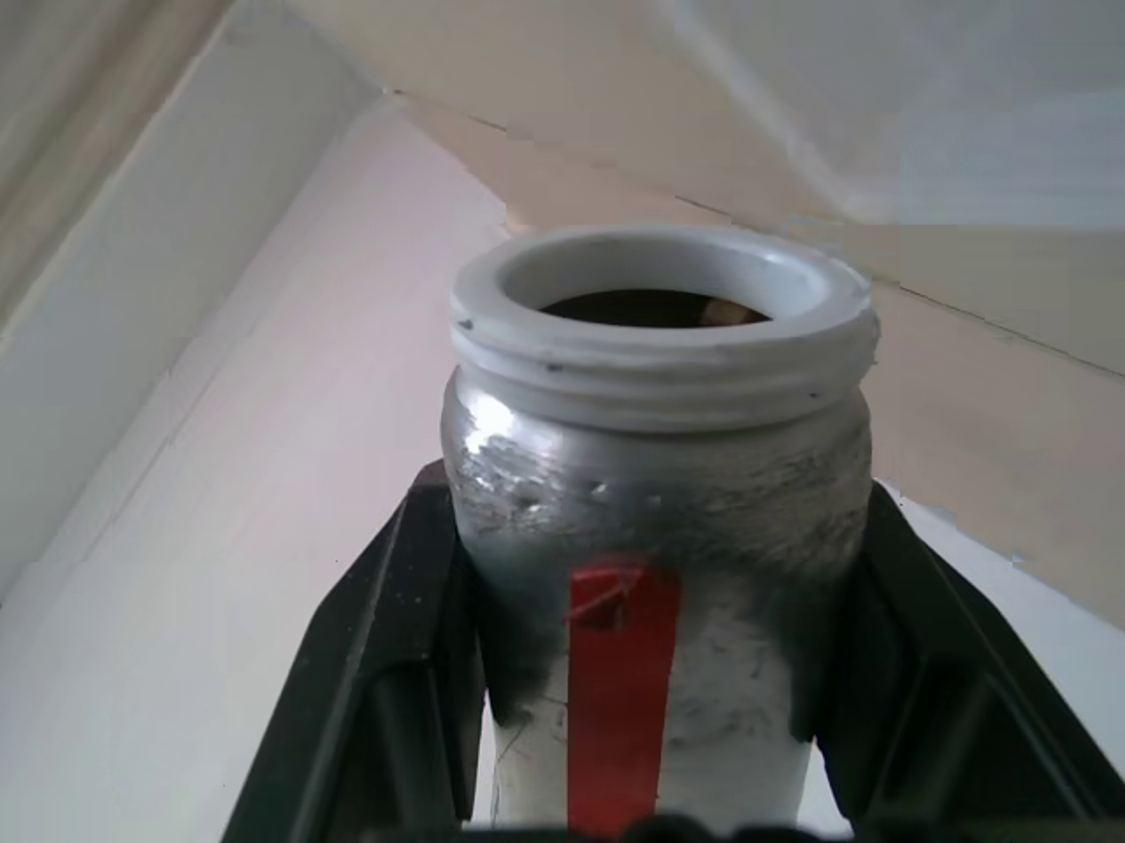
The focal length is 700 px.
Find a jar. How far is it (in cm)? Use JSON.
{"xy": [661, 483], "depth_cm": 5.7}
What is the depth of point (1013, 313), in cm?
20.3
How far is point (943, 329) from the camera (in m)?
0.247
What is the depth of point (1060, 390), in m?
0.227
